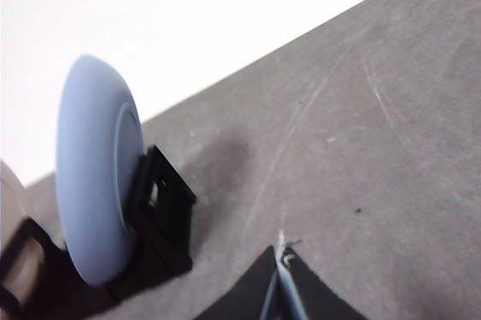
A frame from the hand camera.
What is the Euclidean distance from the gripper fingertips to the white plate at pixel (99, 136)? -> 8 in
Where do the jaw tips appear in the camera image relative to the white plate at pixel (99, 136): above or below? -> below
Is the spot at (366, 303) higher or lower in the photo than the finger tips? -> lower
